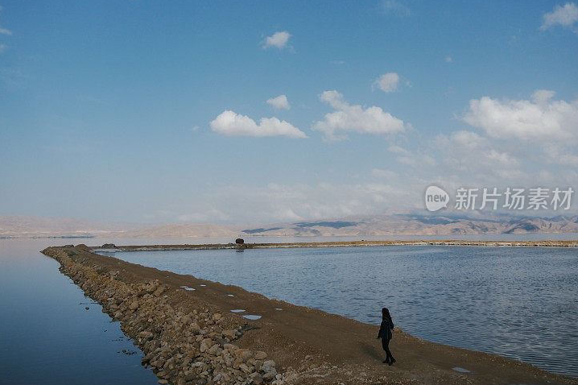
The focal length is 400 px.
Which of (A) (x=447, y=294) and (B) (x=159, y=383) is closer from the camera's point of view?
(B) (x=159, y=383)

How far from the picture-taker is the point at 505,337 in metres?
21.4

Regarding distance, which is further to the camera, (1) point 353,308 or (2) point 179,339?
(1) point 353,308

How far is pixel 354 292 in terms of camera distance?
36.6m

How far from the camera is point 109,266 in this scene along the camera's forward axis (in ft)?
163

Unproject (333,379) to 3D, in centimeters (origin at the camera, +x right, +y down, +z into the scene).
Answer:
(143, 602, 1276)

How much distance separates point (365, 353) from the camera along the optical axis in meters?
15.8

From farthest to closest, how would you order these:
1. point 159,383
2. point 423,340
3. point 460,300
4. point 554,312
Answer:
point 460,300 → point 554,312 → point 423,340 → point 159,383

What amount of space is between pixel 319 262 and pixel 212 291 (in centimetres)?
4470

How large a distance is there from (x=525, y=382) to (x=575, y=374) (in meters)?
4.43

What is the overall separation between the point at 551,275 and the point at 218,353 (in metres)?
47.5

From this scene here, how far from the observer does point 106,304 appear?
1245 inches

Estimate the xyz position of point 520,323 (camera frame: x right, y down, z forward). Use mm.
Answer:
(14093, 8013, 24526)

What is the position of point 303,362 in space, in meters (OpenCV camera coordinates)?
(0.55, 6.35, 14.78)

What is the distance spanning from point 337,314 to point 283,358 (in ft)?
37.5

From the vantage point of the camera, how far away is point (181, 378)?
15.3 m

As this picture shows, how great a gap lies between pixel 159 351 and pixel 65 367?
155 inches

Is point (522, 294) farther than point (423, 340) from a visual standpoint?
Yes

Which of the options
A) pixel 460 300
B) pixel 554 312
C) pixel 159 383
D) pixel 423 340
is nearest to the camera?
pixel 159 383

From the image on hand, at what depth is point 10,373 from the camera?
16.3 metres

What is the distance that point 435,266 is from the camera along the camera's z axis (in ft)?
211

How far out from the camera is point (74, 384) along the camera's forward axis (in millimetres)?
15257

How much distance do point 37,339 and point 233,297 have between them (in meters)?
12.0
